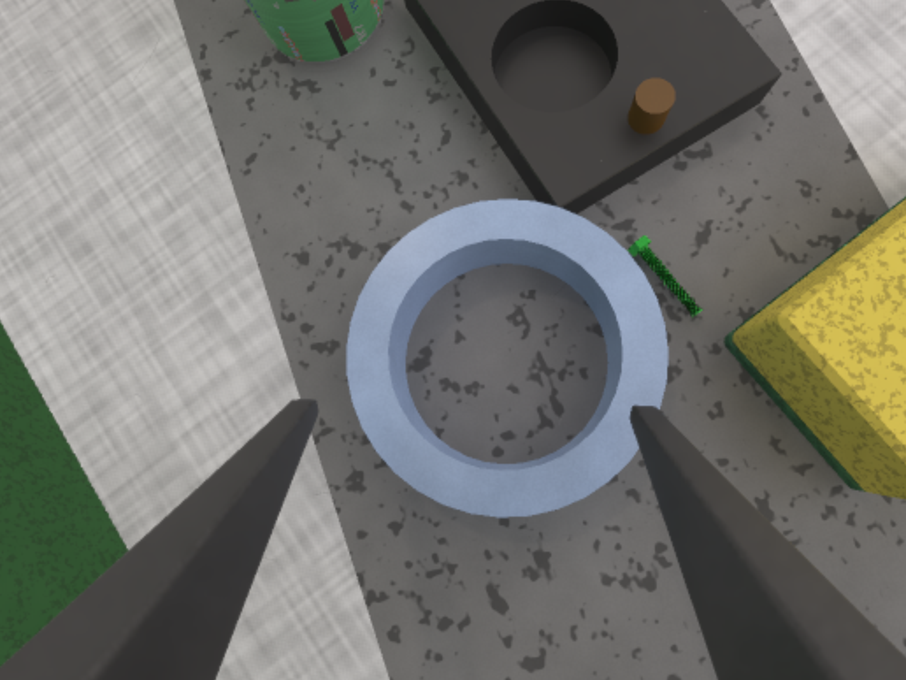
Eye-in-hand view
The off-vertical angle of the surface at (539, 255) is 0 deg.
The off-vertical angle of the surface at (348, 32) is 0 deg.
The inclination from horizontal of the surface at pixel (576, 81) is 0 deg.
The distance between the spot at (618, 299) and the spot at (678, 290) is 3.2 centimetres.
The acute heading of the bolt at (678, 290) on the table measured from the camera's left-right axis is 54 deg.
